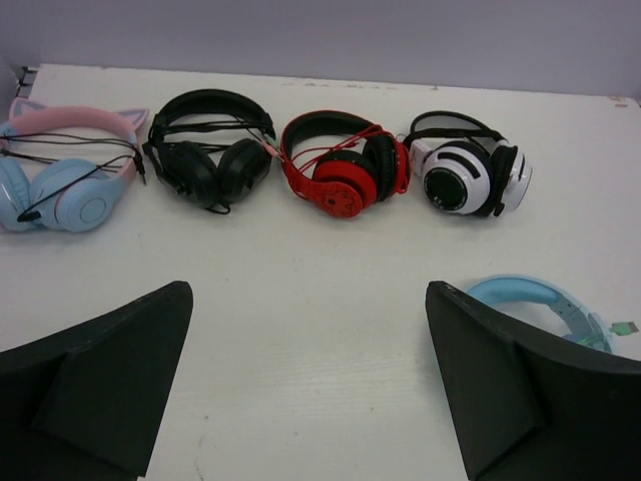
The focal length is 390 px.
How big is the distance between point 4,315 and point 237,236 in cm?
26.1

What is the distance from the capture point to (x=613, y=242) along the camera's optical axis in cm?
59.2

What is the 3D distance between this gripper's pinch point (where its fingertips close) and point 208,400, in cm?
31.1

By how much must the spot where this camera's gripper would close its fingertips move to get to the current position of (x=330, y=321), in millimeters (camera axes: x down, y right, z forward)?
(73, 14, 314)

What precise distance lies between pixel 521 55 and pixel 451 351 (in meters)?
0.738

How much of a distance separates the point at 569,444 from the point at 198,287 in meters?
0.436

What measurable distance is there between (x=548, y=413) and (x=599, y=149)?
80.0 centimetres

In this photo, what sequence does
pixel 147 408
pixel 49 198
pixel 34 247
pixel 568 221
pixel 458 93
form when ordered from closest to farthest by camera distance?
pixel 147 408, pixel 49 198, pixel 34 247, pixel 568 221, pixel 458 93

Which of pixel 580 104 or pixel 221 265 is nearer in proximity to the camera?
pixel 221 265

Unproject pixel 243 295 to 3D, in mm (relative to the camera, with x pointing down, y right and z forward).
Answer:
(58, -94, 463)

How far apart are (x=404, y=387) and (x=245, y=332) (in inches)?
7.43

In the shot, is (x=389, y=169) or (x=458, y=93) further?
(x=458, y=93)

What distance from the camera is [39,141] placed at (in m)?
0.493

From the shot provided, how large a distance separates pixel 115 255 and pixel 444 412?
420 mm

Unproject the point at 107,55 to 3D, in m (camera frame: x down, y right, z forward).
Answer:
(-0.294, -0.334, 0.599)

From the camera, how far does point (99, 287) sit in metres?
0.441

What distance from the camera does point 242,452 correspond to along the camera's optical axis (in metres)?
0.384

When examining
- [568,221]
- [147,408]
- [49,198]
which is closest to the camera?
[147,408]

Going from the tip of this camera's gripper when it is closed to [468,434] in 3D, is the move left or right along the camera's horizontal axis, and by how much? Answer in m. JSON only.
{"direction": "right", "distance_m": 0.046}

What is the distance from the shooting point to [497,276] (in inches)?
18.70

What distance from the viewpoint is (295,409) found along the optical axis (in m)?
0.411

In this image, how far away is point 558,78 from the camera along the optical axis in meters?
0.734

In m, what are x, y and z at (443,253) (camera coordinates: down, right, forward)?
(0.010, 0.164, 0.535)

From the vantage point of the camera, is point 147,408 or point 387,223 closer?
point 147,408

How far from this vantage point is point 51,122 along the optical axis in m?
0.522

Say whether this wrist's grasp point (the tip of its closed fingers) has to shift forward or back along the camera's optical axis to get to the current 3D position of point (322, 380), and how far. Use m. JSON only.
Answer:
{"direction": "forward", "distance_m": 0.280}

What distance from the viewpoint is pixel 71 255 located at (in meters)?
0.454
